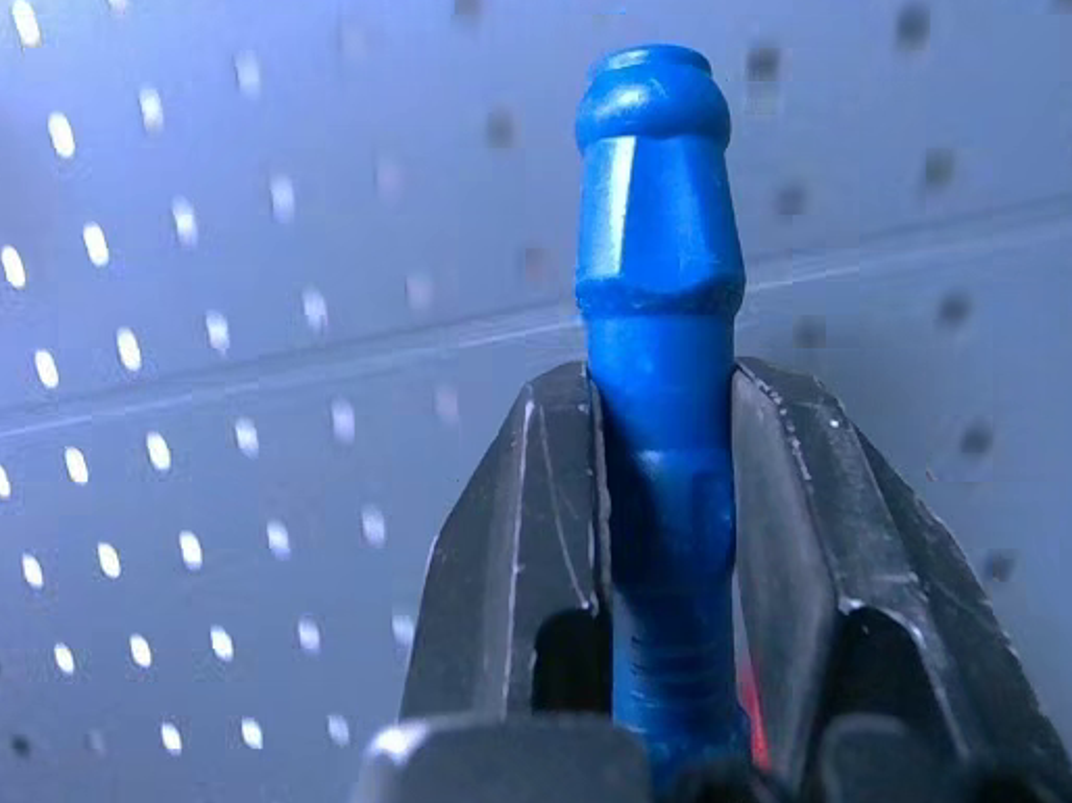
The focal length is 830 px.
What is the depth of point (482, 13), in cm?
13.6
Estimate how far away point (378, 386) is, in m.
0.154
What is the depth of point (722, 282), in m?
0.089
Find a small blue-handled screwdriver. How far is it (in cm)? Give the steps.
Pixel: (653, 357)
Endpoints: (661, 44), (661, 764)
Size in pixels = 764 - 44 = 720 px
Actual size ≈ 8.1 cm
Distance from the camera = focal length * actual size / size in pixels = 830 * 8.1 / 720 = 9.3 cm
